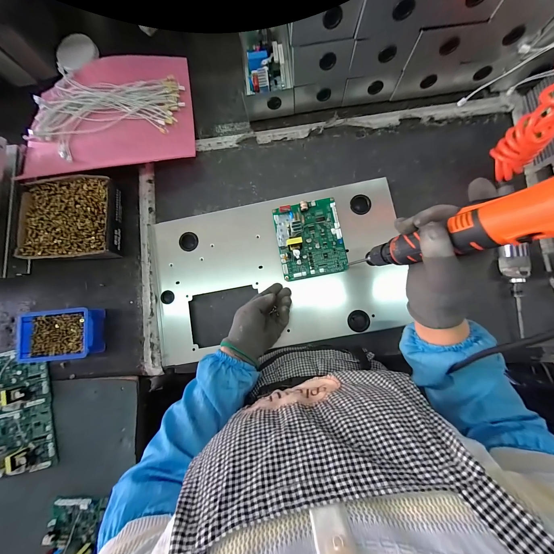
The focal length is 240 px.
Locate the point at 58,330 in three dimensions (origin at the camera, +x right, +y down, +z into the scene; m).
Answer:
(-0.447, 0.108, 0.497)

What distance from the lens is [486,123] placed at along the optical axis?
0.533 m

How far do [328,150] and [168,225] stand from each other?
39.2 centimetres

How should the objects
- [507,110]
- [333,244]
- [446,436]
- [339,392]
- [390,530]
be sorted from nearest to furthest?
[390,530]
[446,436]
[339,392]
[333,244]
[507,110]

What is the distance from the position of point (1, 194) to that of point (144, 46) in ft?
1.914

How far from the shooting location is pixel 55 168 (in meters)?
0.531

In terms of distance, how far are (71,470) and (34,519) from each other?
0.397ft

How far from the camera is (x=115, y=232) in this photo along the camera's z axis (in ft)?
1.703

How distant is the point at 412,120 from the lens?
544 mm

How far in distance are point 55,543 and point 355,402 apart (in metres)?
0.706

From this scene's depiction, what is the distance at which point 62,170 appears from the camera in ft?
1.726

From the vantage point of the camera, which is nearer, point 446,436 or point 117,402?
point 446,436

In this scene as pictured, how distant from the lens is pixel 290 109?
0.551 m

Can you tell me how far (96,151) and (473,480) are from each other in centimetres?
75.0

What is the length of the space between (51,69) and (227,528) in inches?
38.87

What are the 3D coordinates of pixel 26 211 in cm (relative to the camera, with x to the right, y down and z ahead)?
(-54.0, -14.2, 52.3)

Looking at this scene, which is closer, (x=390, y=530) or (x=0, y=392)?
(x=390, y=530)

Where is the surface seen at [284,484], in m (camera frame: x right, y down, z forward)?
(0.006, 0.149, 0.174)

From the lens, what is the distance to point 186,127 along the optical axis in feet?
1.820

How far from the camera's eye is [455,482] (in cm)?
16.4

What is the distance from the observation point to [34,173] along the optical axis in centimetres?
54.1

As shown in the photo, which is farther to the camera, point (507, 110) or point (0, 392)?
point (507, 110)

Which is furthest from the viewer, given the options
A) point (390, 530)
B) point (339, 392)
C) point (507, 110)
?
point (507, 110)
